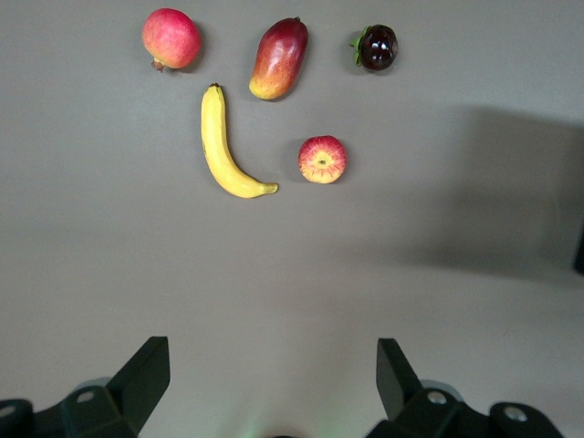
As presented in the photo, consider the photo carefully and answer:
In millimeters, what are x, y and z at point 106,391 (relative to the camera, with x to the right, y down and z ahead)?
(-58, 51, 107)

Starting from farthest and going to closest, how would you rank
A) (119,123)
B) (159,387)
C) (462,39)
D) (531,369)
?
1. (531,369)
2. (119,123)
3. (462,39)
4. (159,387)

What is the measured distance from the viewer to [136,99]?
0.579 metres

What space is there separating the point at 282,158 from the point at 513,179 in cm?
38.4

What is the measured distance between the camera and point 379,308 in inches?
25.16

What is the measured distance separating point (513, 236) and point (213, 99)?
0.546 metres

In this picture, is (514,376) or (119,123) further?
(514,376)

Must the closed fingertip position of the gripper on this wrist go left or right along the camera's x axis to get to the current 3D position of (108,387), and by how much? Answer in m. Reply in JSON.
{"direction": "left", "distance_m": 0.052}

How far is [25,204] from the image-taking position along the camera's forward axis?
2.044 ft

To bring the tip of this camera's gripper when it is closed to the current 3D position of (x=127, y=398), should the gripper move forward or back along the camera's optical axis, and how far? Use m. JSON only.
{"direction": "back", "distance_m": 0.049}

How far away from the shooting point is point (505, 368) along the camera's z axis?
0.654 metres

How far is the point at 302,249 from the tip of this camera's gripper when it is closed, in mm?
459

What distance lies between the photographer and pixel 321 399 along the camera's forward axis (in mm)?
683

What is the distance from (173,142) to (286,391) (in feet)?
1.658

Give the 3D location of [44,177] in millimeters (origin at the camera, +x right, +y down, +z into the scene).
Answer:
(-437, -79, 611)

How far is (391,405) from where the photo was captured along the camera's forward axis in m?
0.130

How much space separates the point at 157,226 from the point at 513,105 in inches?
24.60

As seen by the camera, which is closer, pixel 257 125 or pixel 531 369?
pixel 257 125

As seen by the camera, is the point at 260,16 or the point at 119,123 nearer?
the point at 260,16

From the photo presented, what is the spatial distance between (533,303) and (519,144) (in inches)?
11.14

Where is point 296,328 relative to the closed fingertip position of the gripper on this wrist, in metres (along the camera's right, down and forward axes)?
(0.012, 0.132, 0.489)

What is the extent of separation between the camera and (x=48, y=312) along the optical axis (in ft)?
2.188

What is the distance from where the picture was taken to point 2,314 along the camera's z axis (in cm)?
67.0

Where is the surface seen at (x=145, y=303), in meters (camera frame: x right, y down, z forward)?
(-0.278, 0.150, 0.656)

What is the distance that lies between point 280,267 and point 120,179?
31.7 centimetres

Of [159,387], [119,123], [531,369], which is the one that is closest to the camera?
[159,387]

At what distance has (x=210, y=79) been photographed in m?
0.568
